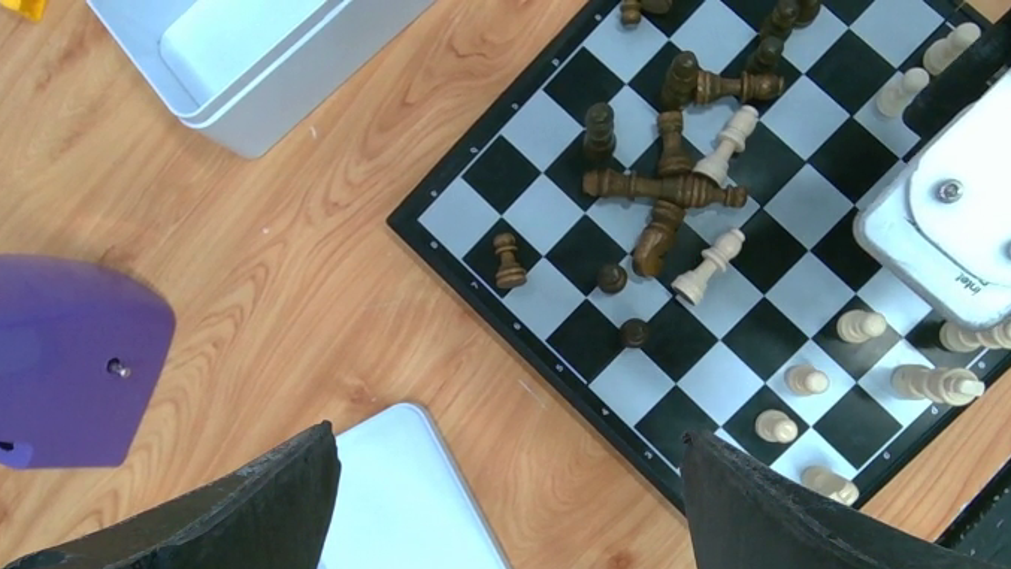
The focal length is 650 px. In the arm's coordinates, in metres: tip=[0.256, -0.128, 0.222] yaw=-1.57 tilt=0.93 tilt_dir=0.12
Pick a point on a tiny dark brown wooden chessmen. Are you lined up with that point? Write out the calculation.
Tiny dark brown wooden chessmen: pixel (509, 277)
Spot straight below the gripper: (570, 410)
Error right in the picture ≈ -0.031 m
Error up in the picture ≈ 0.069 m
Picture right, in the arm's axes = (cos(yaw), sin(yaw)) = (cos(-1.57), sin(-1.57)) = (0.001, -1.000)
Picture up, in the arm's axes = (-sin(yaw), cos(yaw)) = (1.000, 0.001)
Move = error right × picture right + error up × picture up = -0.031 × (0.001, -1.000) + 0.069 × (1.000, 0.001) = (0.069, 0.031) m
New position = tip + move = (0.256, -0.128) + (0.069, 0.031) = (0.325, -0.097) m
Length of the move = √(0.069² + 0.031²) = 0.076 m
Lined up (within 0.02 m)? 0.076 ≥ 0.02, so no
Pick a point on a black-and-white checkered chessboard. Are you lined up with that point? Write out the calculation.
Black-and-white checkered chessboard: pixel (672, 387)
Spot straight below the gripper: (570, 410)
Error right in the picture ≈ 0.053 m
Error up in the picture ≈ 0.013 m
Picture right, in the arm's axes = (cos(yaw), sin(yaw)) = (cos(-1.57), sin(-1.57)) = (0.001, -1.000)
Picture up, in the arm's axes = (-sin(yaw), cos(yaw)) = (1.000, 0.001)
Move = error right × picture right + error up × picture up = 0.053 × (0.001, -1.000) + 0.013 × (1.000, 0.001) = (0.013, -0.053) m
New position = tip + move = (0.256, -0.128) + (0.013, -0.053) = (0.269, -0.181) m
Length of the move = √(0.013² + (-0.053)²) = 0.055 m
Lined up (within 0.02 m)? 0.055 ≥ 0.02, so no
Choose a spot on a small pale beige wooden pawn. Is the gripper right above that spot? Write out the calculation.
Small pale beige wooden pawn: pixel (860, 324)
Spot straight below the gripper: (570, 410)
Error right in the picture ≈ 0.138 m
Error up in the picture ≈ 0.043 m
Picture right, in the arm's axes = (cos(yaw), sin(yaw)) = (cos(-1.57), sin(-1.57)) = (0.001, -1.000)
Picture up, in the arm's axes = (-sin(yaw), cos(yaw)) = (1.000, 0.001)
Move = error right × picture right + error up × picture up = 0.138 × (0.001, -1.000) + 0.043 × (1.000, 0.001) = (0.043, -0.138) m
New position = tip + move = (0.256, -0.128) + (0.043, -0.138) = (0.299, -0.266) m
Length of the move = √(0.043² + (-0.138)²) = 0.145 m
Lined up (within 0.02 m)? 0.145 ≥ 0.02, so no
